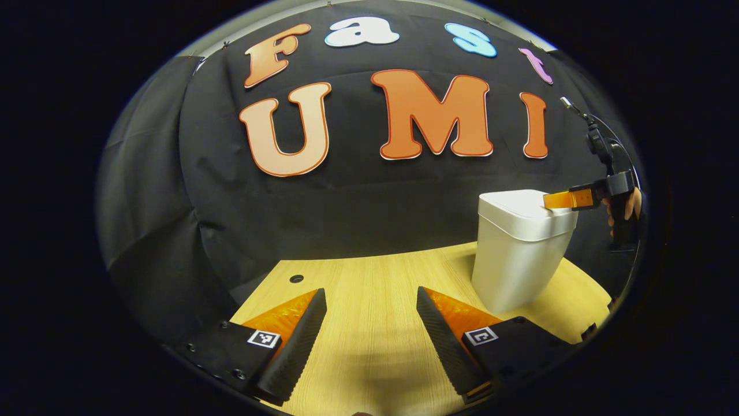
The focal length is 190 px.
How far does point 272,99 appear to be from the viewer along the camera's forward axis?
382 millimetres

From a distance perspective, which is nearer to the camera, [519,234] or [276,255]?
[519,234]

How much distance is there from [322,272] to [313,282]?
0.06 m

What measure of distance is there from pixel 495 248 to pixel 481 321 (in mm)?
311

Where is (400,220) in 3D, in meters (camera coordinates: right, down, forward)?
(0.101, 0.031, 0.586)

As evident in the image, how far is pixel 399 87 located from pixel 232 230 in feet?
2.43

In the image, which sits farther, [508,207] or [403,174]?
[403,174]

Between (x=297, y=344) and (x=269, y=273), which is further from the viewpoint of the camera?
(x=269, y=273)

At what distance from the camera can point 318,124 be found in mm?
428

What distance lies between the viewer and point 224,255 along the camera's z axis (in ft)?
1.70

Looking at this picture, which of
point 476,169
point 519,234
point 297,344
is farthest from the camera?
point 476,169

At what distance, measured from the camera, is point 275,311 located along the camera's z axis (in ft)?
0.32

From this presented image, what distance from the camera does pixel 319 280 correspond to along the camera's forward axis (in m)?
0.58

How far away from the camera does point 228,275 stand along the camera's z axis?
0.54m

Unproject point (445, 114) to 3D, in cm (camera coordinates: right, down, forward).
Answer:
(20.9, -30.5, 41.1)

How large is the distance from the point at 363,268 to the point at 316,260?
0.682 feet

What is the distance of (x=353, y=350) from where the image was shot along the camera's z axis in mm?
300

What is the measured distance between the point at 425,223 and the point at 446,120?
37.4 cm

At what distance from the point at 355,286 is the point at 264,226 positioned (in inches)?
15.74

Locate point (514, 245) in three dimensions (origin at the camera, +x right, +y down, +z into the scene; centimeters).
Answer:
(26.3, 6.8, 25.4)

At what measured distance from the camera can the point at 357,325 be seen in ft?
1.24

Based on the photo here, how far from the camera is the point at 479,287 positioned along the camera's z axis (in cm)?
39.5

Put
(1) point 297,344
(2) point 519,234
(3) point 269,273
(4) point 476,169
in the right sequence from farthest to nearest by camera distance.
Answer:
(3) point 269,273 > (4) point 476,169 > (2) point 519,234 > (1) point 297,344
